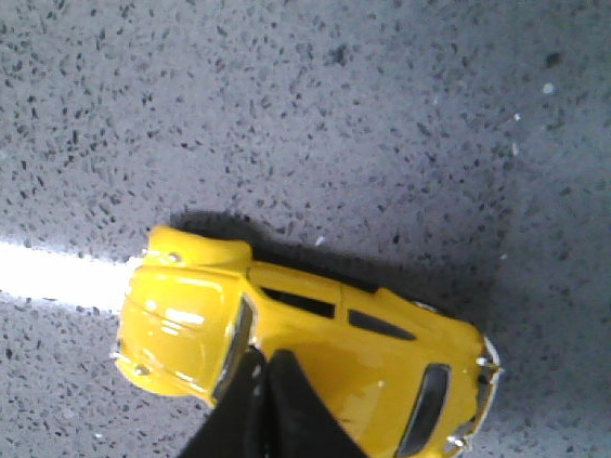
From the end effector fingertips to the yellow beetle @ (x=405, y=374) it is 3.6 cm.
